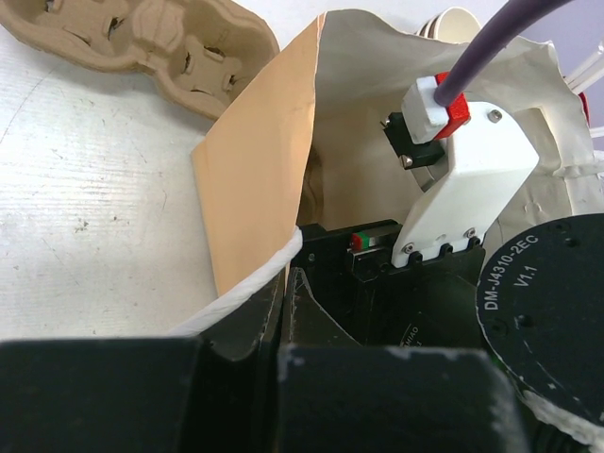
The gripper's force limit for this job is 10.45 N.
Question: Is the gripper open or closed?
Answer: It looks closed.

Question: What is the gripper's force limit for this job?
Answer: The gripper's force limit is 10.45 N.

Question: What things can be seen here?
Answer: A paper bag, a brown molded cup carrier, a white table, a purple cable, and black and white robot parts.

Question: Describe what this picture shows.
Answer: A close-up from a robot's wrist shows black and white robot parts at an open paper bag on a scuffed white table, with a brown molded cup carrier beside it.

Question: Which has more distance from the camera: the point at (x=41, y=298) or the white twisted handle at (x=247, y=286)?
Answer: the point at (x=41, y=298)

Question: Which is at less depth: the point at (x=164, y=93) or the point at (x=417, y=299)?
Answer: the point at (x=417, y=299)

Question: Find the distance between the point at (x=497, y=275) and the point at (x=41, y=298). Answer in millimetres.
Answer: 332 mm

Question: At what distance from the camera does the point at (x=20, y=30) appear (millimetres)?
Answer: 249 mm

